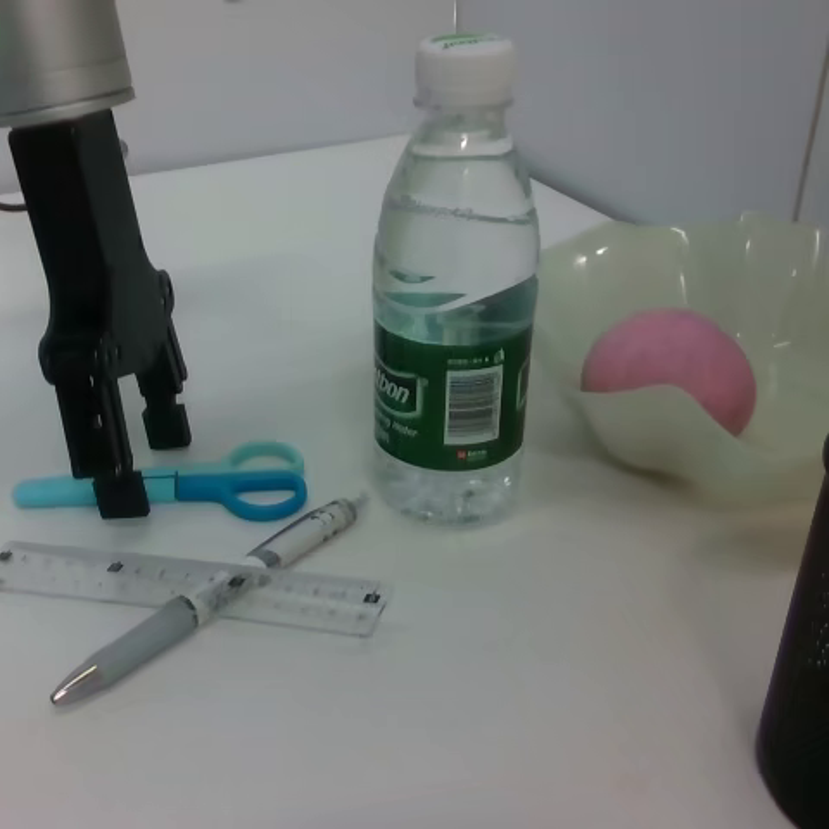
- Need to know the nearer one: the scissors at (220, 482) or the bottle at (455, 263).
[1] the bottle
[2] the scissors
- [1] the bottle
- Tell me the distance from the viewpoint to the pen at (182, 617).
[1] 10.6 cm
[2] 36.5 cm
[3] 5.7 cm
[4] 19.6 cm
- [2] 36.5 cm
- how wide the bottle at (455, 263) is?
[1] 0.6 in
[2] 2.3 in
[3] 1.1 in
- [2] 2.3 in
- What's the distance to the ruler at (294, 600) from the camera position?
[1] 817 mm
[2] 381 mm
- [2] 381 mm
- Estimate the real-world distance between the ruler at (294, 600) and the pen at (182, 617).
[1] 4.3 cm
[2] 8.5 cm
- [1] 4.3 cm
